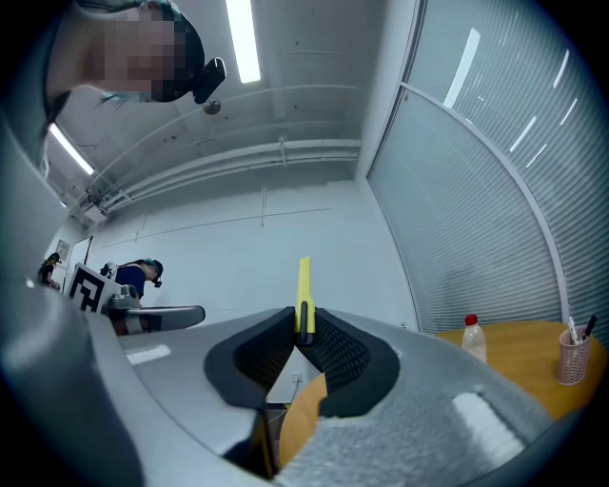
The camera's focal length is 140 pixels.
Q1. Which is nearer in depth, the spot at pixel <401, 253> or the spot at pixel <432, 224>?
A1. the spot at pixel <432, 224>

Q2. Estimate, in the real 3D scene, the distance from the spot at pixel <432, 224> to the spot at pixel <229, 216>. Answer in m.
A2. 2.05 meters

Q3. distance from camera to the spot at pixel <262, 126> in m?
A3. 1.50 meters

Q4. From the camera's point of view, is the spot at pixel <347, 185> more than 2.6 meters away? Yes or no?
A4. no

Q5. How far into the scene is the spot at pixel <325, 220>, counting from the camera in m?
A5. 1.64 meters

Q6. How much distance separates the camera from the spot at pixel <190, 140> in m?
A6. 1.68 meters

